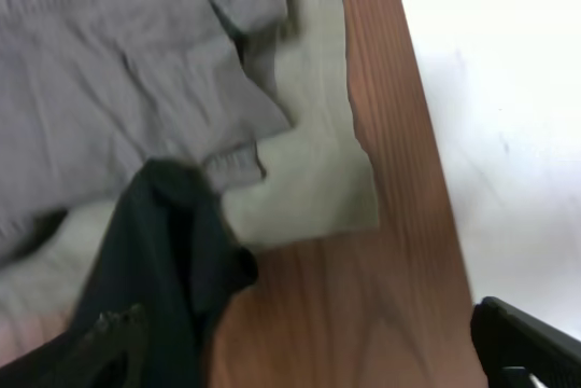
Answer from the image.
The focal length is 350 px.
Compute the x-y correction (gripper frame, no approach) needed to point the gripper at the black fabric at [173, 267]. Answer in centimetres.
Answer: 7cm left, 4cm down.
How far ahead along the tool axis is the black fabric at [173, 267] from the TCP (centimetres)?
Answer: Roughly 7cm.
